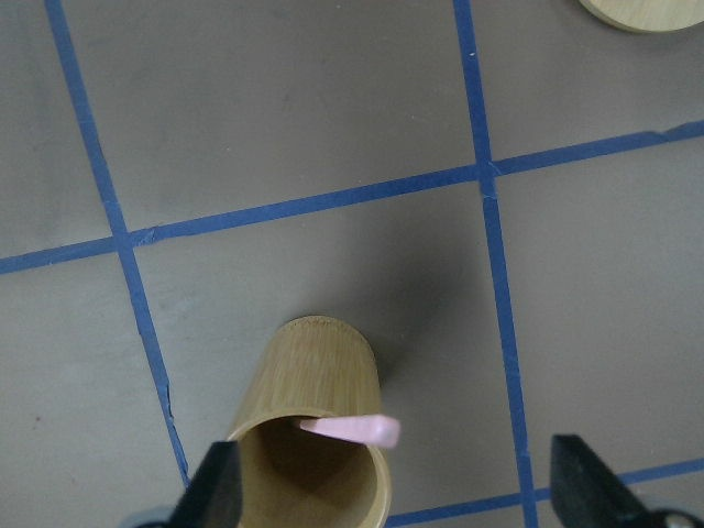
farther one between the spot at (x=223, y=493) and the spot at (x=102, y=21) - The spot at (x=102, y=21).
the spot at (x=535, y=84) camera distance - 0.313 m.
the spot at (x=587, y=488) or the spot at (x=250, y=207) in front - The spot at (x=587, y=488).
